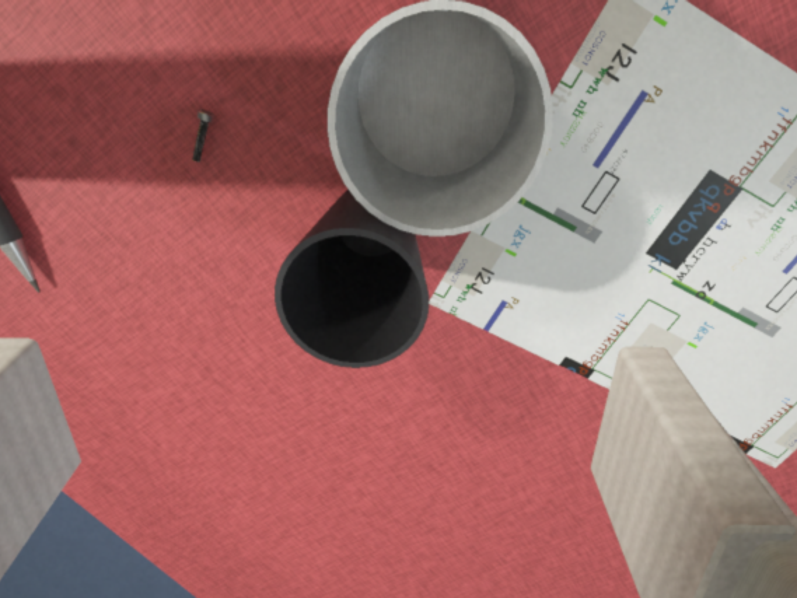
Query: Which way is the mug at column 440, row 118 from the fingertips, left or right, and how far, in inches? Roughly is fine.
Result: right: 1 inch
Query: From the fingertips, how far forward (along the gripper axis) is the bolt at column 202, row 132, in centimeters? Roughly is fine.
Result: ~27 centimeters
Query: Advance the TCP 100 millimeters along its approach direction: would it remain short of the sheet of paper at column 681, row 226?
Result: yes
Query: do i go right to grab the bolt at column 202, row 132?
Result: no
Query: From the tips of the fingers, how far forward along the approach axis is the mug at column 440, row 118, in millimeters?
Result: ~269 millimeters
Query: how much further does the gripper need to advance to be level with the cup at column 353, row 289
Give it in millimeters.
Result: ~226 millimeters
